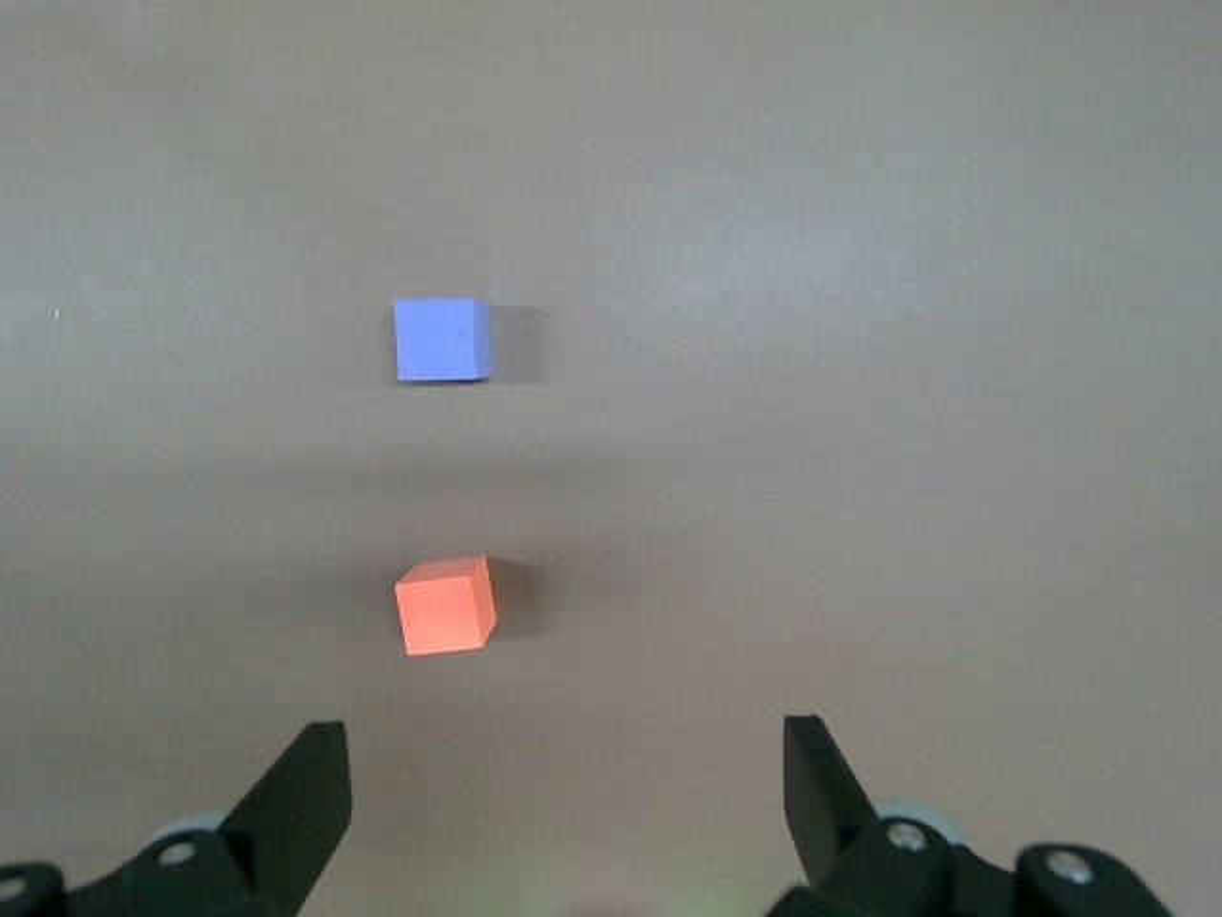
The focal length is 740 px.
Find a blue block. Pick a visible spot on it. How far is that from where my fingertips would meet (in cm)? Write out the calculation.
Where the fingertips would meet: at (566, 730), depth ≈ 16.4 cm
Blue block: at (443, 335), depth ≈ 55.1 cm
Forward = object depth - fingertip depth = 55.1 - 16.4 = 38.7 cm
Right of the fingertips ≈ -11.7 cm
Down from the fingertips ≈ -15.4 cm
Total distance = √(forward² + right² + down²) = √(38.7² + (-11.7)² + (-15.4)²) = 43.3 cm
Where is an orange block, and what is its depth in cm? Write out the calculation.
Position in the image: (447, 610)
Opposite edges: (440, 563), (451, 650)
Size in the image = √((451 - 440)² + (650 - 563)²) = 88 px
True size ≈ 7.1 cm
Depth = focal length × true size / size in the image = 740 × 7.1 / 88 = 59.7 cm
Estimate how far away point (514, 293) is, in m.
0.603
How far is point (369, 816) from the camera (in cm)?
68.0
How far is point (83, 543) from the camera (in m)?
0.647
